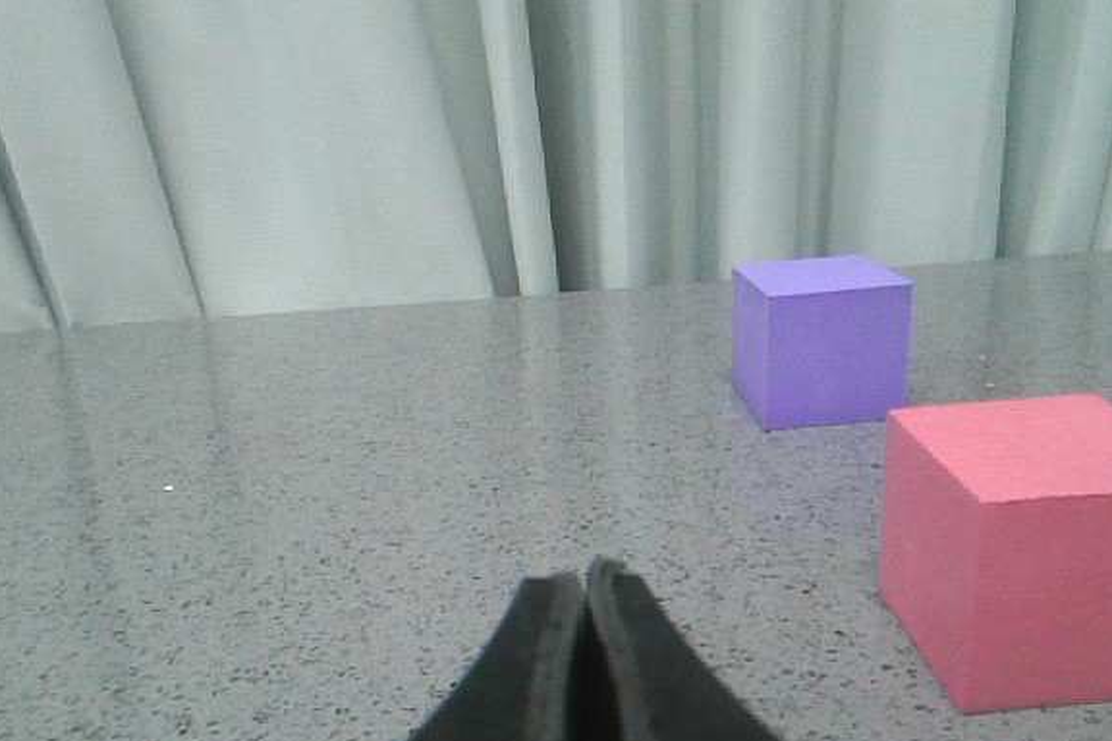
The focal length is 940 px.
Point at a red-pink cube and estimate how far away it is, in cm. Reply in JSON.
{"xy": [1033, 545], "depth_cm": 21.8}
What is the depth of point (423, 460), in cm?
39.9
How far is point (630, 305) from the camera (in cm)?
61.1
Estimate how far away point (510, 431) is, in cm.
42.3
